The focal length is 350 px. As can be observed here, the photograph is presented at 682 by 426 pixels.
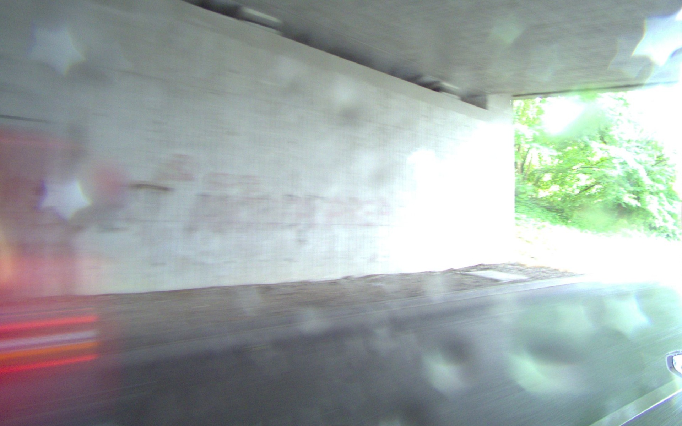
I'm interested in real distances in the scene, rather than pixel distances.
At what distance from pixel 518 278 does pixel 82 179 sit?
8.09m

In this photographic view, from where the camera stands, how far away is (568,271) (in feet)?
30.1

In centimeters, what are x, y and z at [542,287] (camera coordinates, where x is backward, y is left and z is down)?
(-739, -421, 146)

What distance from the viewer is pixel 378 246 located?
8.59 metres

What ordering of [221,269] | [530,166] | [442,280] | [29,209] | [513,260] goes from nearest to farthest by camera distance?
[29,209]
[221,269]
[442,280]
[513,260]
[530,166]

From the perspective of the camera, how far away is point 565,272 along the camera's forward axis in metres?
8.65

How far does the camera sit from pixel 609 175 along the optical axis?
1429cm

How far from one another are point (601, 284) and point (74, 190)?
9.63 metres

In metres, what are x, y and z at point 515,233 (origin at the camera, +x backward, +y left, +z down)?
(-14.03, -6.90, 0.67)

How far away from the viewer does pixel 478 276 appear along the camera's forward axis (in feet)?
26.4

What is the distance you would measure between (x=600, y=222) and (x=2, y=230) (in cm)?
2065

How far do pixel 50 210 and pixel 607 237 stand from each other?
61.3 feet

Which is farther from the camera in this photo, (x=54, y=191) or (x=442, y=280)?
(x=442, y=280)

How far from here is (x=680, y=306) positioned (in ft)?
19.7

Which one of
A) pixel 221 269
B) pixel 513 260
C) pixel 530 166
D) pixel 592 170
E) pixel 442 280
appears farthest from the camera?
pixel 530 166

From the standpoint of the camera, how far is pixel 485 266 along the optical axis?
372 inches

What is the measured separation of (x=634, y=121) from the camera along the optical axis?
14.4 meters

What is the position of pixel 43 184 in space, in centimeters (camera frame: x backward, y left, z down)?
(-155, 133, -13)

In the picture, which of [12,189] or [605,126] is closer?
[12,189]

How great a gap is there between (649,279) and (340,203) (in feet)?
25.6

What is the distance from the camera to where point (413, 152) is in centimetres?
919

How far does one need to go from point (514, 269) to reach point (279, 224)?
6.25 m

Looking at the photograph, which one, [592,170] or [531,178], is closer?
[592,170]
